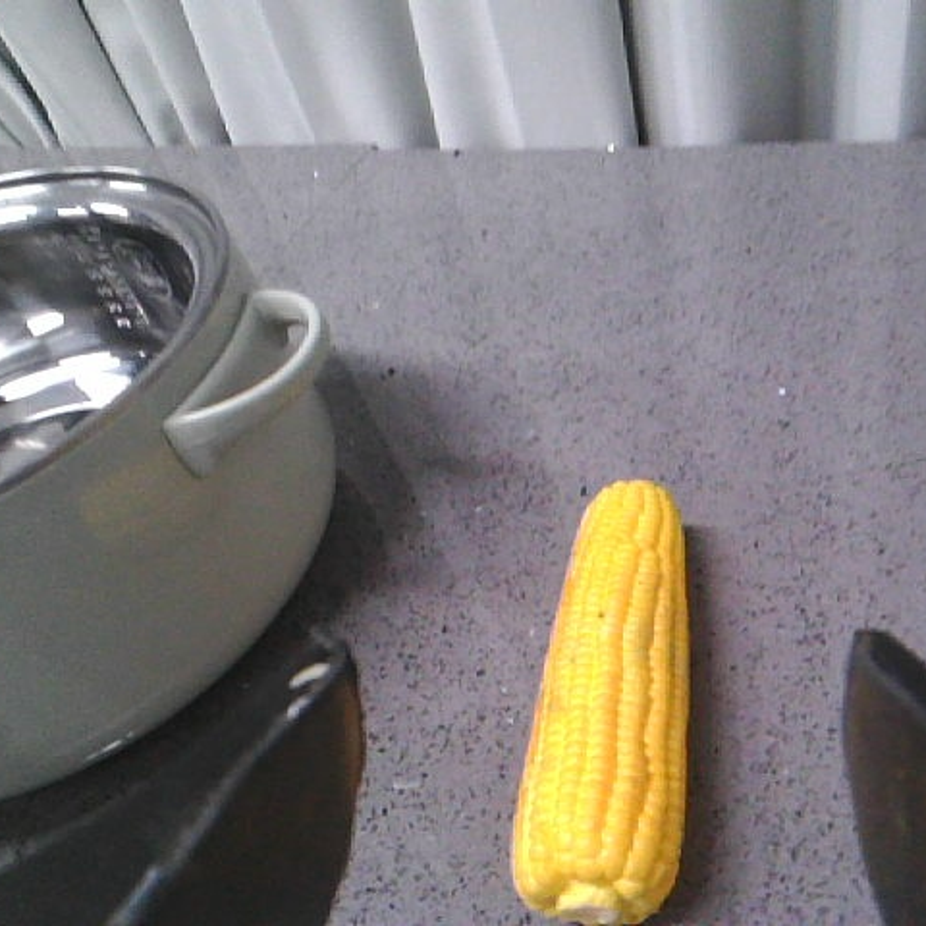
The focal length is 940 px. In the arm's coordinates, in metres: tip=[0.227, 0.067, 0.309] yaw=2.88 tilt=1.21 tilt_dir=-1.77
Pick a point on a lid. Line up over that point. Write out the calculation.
Lid: pixel (97, 261)
Where the gripper would land: below the picture
Offset right in the picture ≈ -0.233 m
Offset up in the picture ≈ 0.303 m
Picture right, in the arm's axes = (cos(yaw), sin(yaw)) = (cos(2.88), sin(2.88)) = (-0.966, 0.259)
Picture up, in the arm's axes = (-sin(yaw), cos(yaw)) = (-0.259, -0.966)
Move = offset right × picture right + offset up × picture up = -0.233 × (-0.966, 0.259) + 0.303 × (-0.259, -0.966) = (0.147, -0.353) m
New position = tip + move = (0.227, 0.067) + (0.147, -0.353) = (0.374, -0.286) m
Length of the move = √(0.147² + (-0.353)²) = 0.382 m
Already lined up (within 0.02 m)? 0.382 ≥ 0.02, so no
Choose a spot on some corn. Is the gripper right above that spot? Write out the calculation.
Corn: pixel (602, 786)
Where the gripper would land: below the picture
Offset right in the picture ≈ -0.026 m
Offset up in the picture ≈ 0.069 m
Picture right, in the arm's axes = (cos(yaw), sin(yaw)) = (cos(2.88), sin(2.88)) = (-0.966, 0.259)
Picture up, in the arm's axes = (-sin(yaw), cos(yaw)) = (-0.259, -0.966)
Move = offset right × picture right + offset up × picture up = -0.026 × (-0.966, 0.259) + 0.069 × (-0.259, -0.966) = (0.007, -0.073) m
New position = tip + move = (0.227, 0.067) + (0.007, -0.073) = (0.234, -0.006) m
Length of the move = √(0.007² + (-0.073)²) = 0.073 m
Lined up (within 0.02 m)? 0.073 ≥ 0.02, so no
